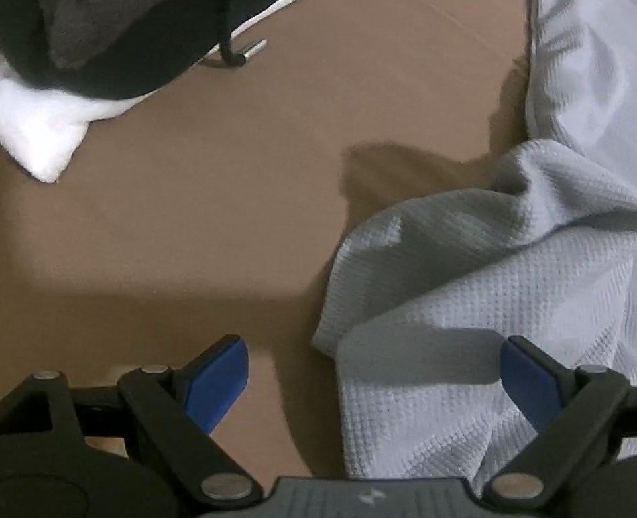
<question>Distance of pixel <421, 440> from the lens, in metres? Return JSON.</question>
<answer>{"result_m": 0.160}</answer>
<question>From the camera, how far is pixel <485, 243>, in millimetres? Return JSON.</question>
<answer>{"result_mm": 176}</answer>
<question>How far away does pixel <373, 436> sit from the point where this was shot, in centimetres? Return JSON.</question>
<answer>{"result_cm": 15.6}</answer>
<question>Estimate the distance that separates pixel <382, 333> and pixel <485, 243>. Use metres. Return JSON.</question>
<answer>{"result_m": 0.052}</answer>
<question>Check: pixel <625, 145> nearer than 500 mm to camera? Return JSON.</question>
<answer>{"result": true}</answer>
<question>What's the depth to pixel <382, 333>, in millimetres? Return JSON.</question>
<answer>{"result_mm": 163}</answer>
